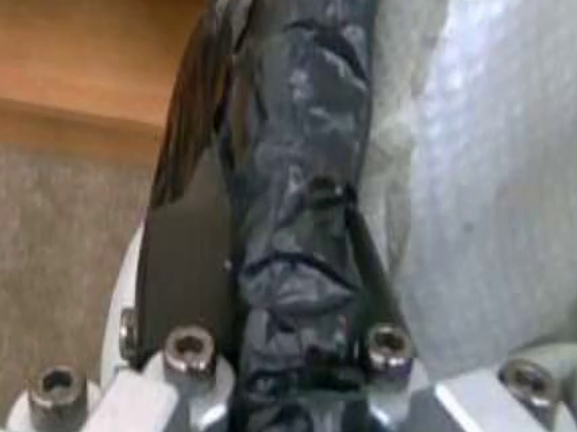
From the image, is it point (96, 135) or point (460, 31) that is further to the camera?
point (96, 135)

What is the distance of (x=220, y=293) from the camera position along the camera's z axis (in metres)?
0.103

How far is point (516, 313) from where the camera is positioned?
14.3 cm

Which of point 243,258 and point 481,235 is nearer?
point 243,258

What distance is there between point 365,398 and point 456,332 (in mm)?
48

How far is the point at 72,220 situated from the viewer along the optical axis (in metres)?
0.635

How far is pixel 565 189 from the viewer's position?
0.444 ft

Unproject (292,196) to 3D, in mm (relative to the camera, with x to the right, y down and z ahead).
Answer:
(0, -2, 101)

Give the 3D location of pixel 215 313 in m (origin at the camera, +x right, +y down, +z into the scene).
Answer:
(-0.012, 0.011, 0.101)

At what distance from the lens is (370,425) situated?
0.311 feet

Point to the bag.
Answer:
[292, 47]

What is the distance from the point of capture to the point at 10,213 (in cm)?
61.2

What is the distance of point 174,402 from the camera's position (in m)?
0.083

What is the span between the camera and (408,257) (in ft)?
0.407

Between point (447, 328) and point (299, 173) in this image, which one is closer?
point (299, 173)

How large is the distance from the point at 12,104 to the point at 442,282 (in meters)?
0.557

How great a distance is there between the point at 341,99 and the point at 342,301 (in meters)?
0.024
